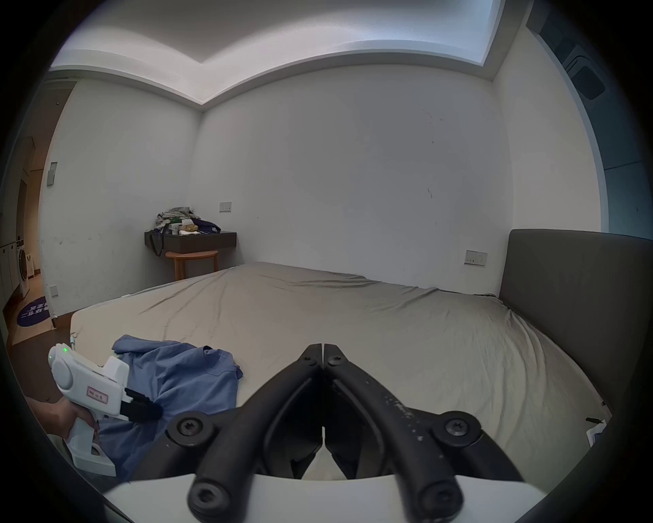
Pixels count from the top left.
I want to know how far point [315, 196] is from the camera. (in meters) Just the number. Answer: 1.40
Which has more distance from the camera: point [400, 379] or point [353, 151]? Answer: point [353, 151]
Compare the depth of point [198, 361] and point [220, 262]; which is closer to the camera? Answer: point [198, 361]
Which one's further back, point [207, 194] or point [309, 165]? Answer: point [207, 194]
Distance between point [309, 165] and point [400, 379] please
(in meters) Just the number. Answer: 1.46
